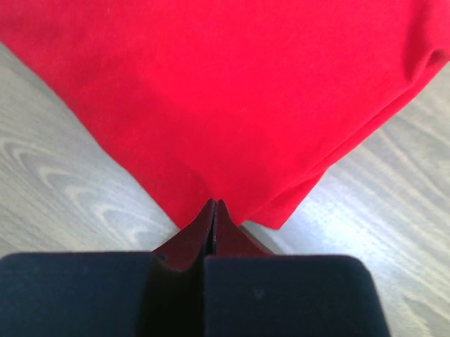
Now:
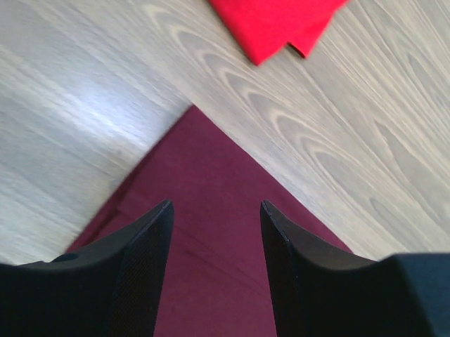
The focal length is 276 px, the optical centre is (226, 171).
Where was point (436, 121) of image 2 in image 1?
out of view
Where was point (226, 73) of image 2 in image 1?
hidden
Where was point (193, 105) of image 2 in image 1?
hidden
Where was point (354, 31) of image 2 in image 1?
[373, 175]
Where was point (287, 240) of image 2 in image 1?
on the gripper
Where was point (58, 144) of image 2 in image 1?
out of view
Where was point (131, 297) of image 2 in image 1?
on the gripper
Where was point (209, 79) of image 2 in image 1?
hidden
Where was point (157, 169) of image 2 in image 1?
out of view
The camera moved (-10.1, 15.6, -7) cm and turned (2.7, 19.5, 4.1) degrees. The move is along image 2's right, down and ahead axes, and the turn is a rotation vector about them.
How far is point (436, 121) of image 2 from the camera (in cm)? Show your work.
Match in image 1: out of view, so can't triangulate
Depth ≈ 34.7 cm
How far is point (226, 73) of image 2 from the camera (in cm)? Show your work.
Match in image 1: hidden, so can't triangulate
Depth ≈ 23.7 cm
